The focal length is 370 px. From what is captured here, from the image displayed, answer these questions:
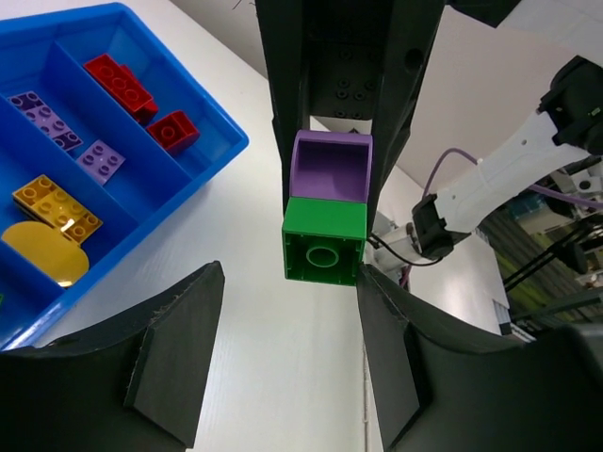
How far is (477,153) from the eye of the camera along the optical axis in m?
0.84

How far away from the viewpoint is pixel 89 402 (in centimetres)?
6.0

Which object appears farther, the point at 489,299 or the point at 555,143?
the point at 489,299

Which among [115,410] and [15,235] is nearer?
[115,410]

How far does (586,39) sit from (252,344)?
1.366ft

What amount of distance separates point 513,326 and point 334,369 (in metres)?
0.66

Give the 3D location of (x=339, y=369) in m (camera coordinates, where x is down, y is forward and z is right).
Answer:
(0.191, 0.491, 0.046)

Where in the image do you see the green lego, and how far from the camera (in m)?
(324, 248), 0.140 m

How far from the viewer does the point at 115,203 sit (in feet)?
1.04

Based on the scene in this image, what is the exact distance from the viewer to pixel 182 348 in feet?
0.34

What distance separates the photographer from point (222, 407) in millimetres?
363

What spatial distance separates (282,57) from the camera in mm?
163

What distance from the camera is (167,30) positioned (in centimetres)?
55.0

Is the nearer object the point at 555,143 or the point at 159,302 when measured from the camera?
the point at 159,302

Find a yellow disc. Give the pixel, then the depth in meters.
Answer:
(41, 256), 0.279 meters

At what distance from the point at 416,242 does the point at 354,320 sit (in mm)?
163

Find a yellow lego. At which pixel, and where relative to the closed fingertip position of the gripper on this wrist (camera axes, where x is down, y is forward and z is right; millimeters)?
(57, 207), offset (-35, 166, -206)

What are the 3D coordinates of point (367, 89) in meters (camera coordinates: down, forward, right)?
(-0.075, 0.202, 0.035)

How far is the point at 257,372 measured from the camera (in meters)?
0.41

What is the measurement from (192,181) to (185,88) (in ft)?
0.43
